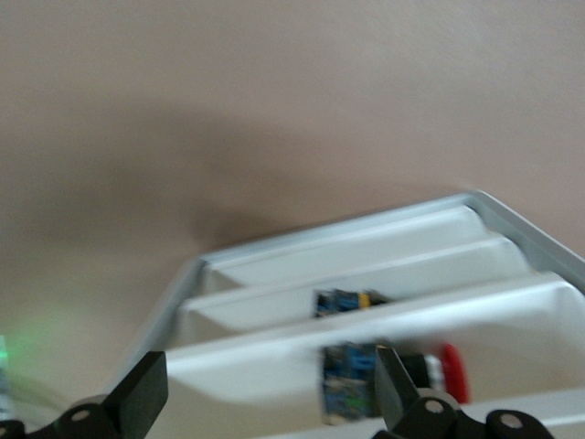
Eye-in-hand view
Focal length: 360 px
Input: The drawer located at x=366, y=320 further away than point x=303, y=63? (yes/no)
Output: no
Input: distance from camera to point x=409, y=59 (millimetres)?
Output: 281mm.
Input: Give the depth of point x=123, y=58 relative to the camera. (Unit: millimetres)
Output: 294mm.
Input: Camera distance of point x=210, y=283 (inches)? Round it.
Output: Depth: 13in.
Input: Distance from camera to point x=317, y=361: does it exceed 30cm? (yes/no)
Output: no
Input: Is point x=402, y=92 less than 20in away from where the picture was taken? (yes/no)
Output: yes
